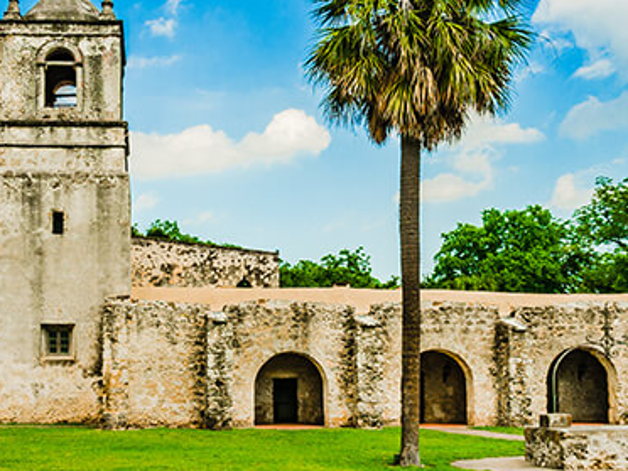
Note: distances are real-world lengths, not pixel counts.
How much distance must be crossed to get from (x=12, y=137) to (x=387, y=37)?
50.1 feet

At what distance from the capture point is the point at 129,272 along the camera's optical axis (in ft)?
97.6

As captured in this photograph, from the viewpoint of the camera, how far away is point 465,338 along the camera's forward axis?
99.3 ft

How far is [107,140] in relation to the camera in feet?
98.9

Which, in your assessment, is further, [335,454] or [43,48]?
[43,48]

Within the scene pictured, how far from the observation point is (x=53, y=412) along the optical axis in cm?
2910

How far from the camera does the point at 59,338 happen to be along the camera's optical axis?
29595mm

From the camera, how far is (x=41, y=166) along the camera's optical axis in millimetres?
30043

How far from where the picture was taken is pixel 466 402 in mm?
31219

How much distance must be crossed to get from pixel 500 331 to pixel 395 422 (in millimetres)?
3845

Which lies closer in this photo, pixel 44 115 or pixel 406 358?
pixel 406 358

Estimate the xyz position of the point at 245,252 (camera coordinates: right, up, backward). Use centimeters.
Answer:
(-266, -65, -4196)

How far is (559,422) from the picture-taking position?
1809 cm

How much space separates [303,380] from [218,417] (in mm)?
4358

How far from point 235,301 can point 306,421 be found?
4229 millimetres

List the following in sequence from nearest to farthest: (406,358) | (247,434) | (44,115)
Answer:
(406,358) → (247,434) → (44,115)

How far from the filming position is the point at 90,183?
29.9m

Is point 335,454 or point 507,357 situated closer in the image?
point 335,454

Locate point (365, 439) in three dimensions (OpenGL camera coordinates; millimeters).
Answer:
(1104, -4442, -23881)

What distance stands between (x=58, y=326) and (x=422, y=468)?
15212mm

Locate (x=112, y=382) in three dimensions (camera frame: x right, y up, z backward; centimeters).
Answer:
(-522, -380, -2787)

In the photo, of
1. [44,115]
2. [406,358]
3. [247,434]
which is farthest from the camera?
[44,115]

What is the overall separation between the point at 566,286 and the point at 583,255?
2456 mm
